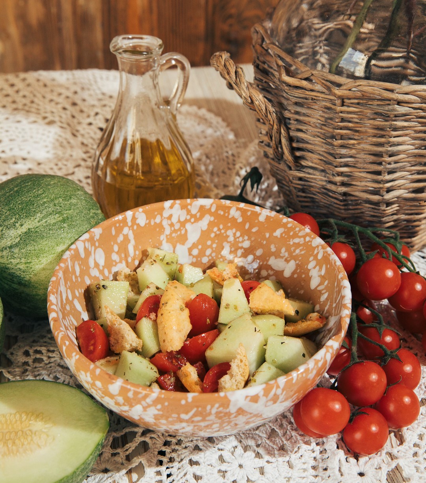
For this image, is the cucumber chunk at x=136, y=369 less than 0.25 meters away from the camera? Reply YES or NO.
NO
Could you tell me how far apart the bread crouton at x=174, y=316 and the woven basket handle at x=254, y=104 really are in m?
0.180 meters
The woven basket handle at x=254, y=104 — depth in m?
0.593 meters
Depth of the bread crouton at x=174, y=316 from the viewer in m?
0.511 meters
Between the glass oil cruet at x=144, y=132 and pixel x=373, y=111, which is nearer the lens?
pixel x=373, y=111
Less than 2.1 meters from the camera: is that where pixel x=245, y=115 is? Reply YES or NO.
YES
